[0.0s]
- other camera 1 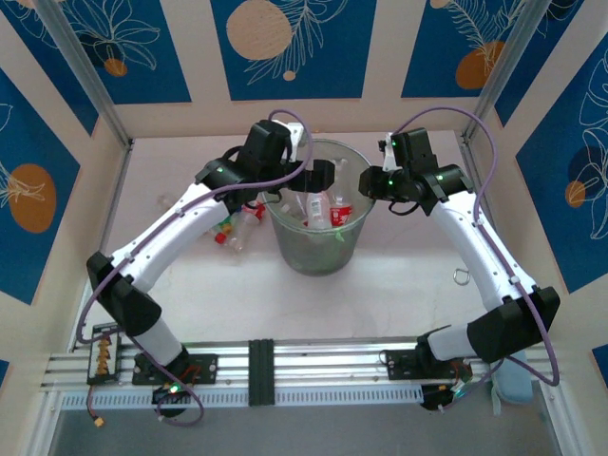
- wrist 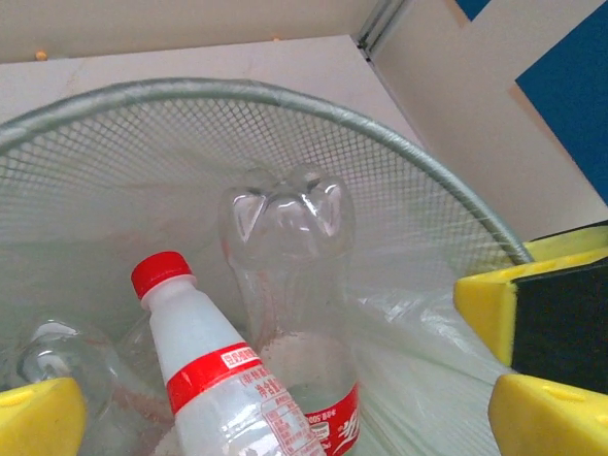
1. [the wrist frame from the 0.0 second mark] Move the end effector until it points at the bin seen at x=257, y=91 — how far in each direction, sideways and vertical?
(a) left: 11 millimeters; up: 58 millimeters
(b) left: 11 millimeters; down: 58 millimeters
a
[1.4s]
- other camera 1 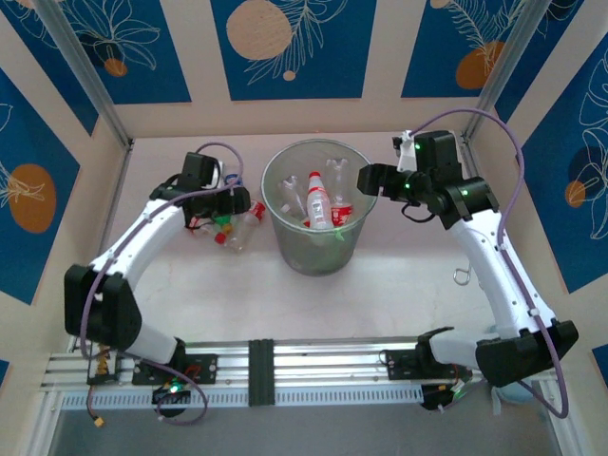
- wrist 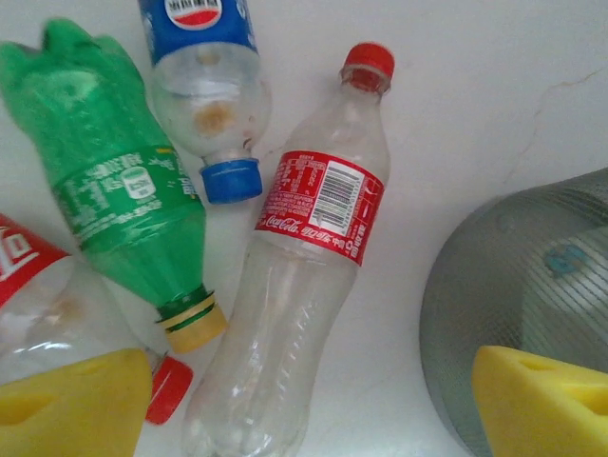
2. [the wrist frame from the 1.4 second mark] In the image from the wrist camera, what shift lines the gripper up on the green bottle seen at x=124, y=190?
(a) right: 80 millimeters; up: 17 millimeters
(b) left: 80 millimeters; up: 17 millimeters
b
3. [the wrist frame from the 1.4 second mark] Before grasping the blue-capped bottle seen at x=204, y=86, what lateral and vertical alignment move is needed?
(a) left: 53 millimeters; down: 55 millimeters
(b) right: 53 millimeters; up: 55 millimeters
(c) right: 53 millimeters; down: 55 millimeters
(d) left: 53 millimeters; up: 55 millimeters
d
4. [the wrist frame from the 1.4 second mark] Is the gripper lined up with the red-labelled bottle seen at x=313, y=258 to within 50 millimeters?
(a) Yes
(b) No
a
